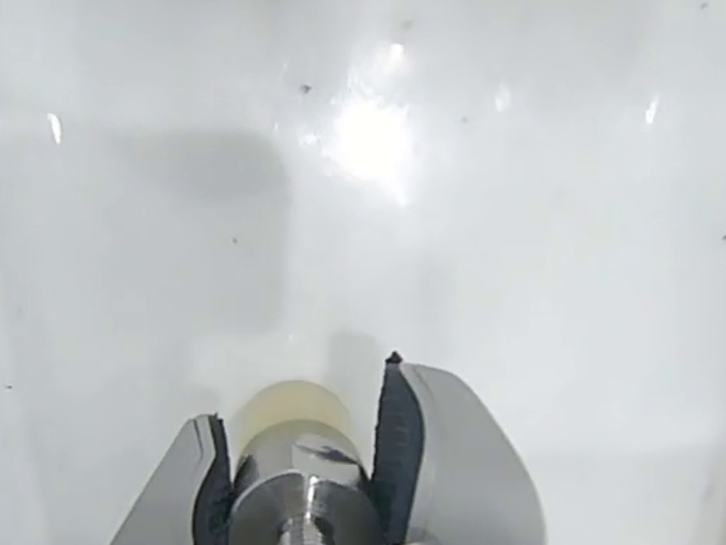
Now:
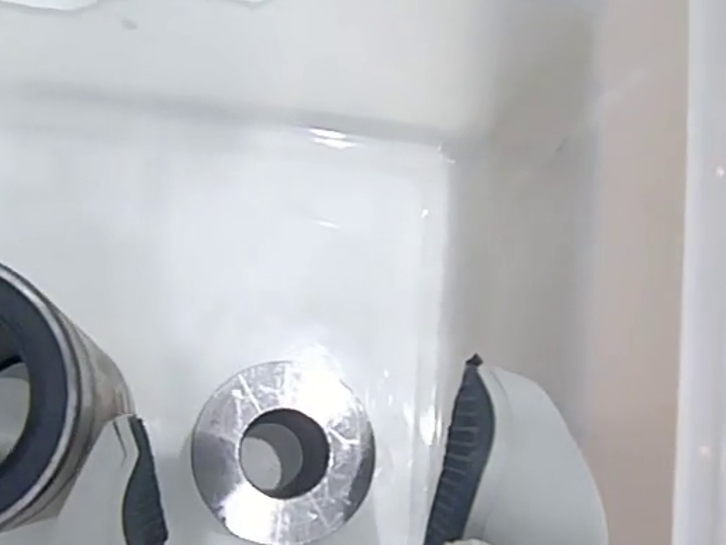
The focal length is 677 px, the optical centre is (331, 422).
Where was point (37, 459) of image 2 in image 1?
moved
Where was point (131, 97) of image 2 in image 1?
out of view
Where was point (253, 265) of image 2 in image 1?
out of view
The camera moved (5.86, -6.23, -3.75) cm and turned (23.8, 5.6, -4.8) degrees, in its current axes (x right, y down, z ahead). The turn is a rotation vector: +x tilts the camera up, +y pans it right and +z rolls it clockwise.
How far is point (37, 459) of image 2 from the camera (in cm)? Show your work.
Match in image 1: it moved, so can't triangulate
Depth ≈ 11.3 cm
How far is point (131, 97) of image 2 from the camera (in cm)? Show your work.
Match in image 1: out of view, so can't triangulate
Depth ≈ 18.6 cm
